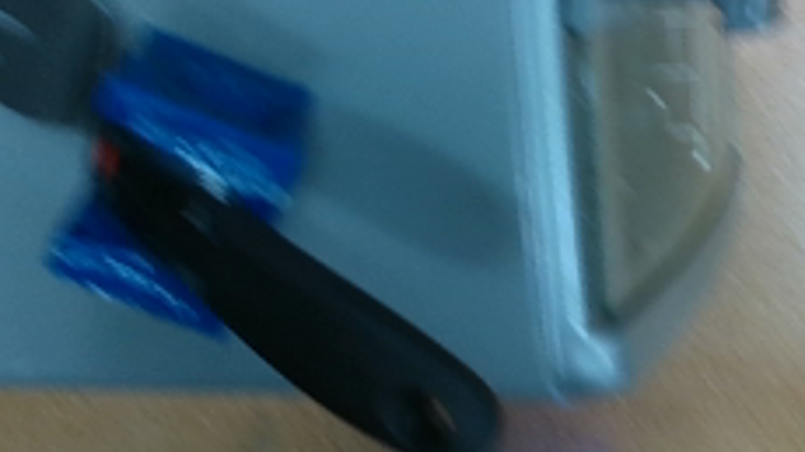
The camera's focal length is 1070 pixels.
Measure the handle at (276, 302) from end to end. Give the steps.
Actual span ≈ 10.5 cm
Edge pixels: (103, 183), (489, 450)
Span in pixels = √((489 - 103)² + (450 - 183)²) = 469 px
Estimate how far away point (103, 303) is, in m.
0.295
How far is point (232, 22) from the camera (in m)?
0.265
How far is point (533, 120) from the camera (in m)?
0.259
